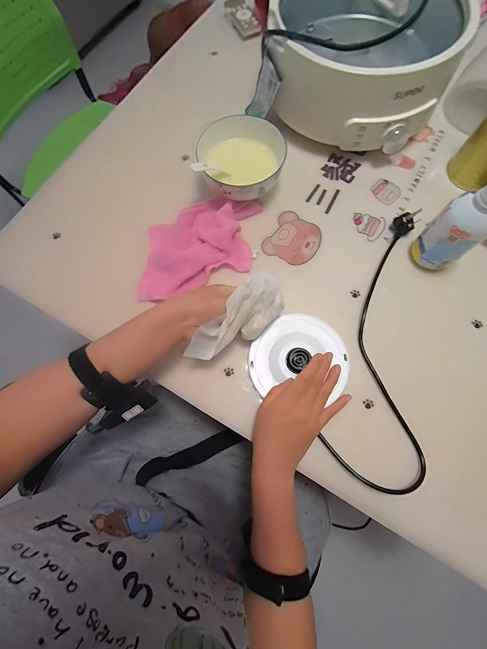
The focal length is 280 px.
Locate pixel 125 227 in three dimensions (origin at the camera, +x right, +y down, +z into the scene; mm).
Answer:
(-275, -227, 665)

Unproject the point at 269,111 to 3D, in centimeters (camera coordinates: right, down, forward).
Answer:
(4.5, -36.5, 48.6)

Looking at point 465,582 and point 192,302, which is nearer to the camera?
point 192,302

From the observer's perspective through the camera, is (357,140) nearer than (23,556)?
No

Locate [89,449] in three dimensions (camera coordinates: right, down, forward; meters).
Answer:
(-0.255, 0.206, 0.469)

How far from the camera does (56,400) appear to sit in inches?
11.38

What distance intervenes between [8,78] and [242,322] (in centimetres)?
98.0

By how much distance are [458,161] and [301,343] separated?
0.411 m

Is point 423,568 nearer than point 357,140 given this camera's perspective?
No

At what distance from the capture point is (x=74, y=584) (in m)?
0.180

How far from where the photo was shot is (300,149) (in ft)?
1.696

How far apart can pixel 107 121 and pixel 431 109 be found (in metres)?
0.574

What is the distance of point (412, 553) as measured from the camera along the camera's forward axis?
52.03 inches

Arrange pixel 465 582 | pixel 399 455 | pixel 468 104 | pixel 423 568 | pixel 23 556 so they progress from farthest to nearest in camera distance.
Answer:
pixel 423 568 → pixel 465 582 → pixel 468 104 → pixel 399 455 → pixel 23 556

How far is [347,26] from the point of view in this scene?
0.498 m

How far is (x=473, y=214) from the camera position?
1.133ft

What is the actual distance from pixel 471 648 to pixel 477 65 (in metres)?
1.811

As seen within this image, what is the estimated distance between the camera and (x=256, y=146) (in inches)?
18.80

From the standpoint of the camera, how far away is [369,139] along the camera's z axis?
0.461 m

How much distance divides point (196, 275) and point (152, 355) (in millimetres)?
166

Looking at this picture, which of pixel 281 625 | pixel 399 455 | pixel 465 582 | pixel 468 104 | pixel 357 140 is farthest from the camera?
pixel 465 582

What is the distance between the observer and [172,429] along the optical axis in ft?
1.625

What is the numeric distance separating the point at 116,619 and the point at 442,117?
2.692ft
